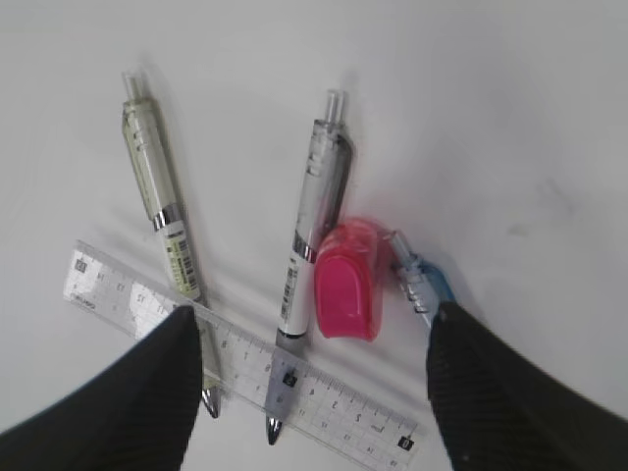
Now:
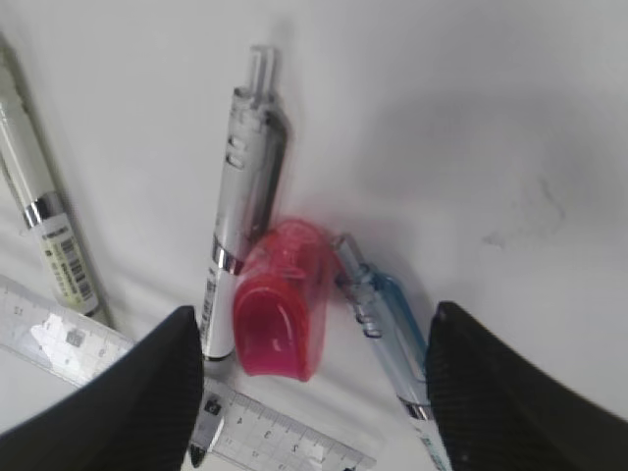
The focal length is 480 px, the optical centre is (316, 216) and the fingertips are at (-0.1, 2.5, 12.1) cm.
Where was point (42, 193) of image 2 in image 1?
[168, 204]
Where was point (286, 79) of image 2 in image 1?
[351, 113]
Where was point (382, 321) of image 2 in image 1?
[428, 299]
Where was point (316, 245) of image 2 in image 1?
[375, 238]
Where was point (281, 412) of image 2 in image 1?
[346, 383]
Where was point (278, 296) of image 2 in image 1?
[351, 263]
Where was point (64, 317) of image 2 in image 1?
[175, 302]
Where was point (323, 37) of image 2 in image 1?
[379, 81]
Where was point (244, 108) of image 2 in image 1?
[322, 132]
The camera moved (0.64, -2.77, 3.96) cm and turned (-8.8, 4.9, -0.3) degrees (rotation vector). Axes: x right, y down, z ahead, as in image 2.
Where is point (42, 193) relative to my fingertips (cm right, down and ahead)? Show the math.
In image 1: (168, 204)
Lens distortion: small
Without the rotation = (168, 204) rotated by (8.8, -4.9, 0.3) degrees = (119, 127)
Parallax in x = 119 − 42 = 77 px
Pixels from centre = 119 − 316 = -197 px
Depth = (focal length × move right − pixels from centre × move ahead) / parallax = (480 × 0.64 − (-197) × 3.96) / 77 = (307.2 − (-780.12)) / 77 = 1087.32 / 77 = 14.1 cm
Right of the camera = (x − centre x) × depth / focal length = (42 − 316) × 14.1 / 480 = -8.0 cm
Down from the camera = (y − centre y) × depth / focal length = (193 − 216) × 14.1 / 480 = -0.7 cm
Offset = (right, down, depth) − fingertips = (-8.0, -0.7, 14.1) − (-0.1, 2.5, 12.1) = (-7.9, -3.2, 2.0) cm
Is that point where the fingertips would close? no
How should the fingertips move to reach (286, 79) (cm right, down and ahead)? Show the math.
In image 1: (351, 113)
Lens distortion: small
Without the rotation = (351, 113) rotated by (8.8, -4.9, 0.3) degrees = (311, 33)
Parallax in y = 33 − 79 = -46 px
Pixels from centre = 33 − 216 = -183 px
Depth = (focal length × move down − pixels from centre × move ahead) / parallax = (480 × (-2.77) − (-183) × 3.96) / (-46) = (-1329.6 − (-724.68)) / (-46) = -604.92 / (-46) = 13.2 cm
Right of the camera = (x − centre x) × depth / focal length = (286 − 316) × 13.2 / 480 = -0.8 cm
Down from the camera = (y − centre y) × depth / focal length = (79 − 216) × 13.2 / 480 = -3.8 cm
Offset = (right, down, depth) − fingertips = (-0.8, -3.8, 13.2) − (-0.1, 2.5, 12.1) = (-0.7, -6.3, 1.1) cm
Is that point where the fingertips would close? no
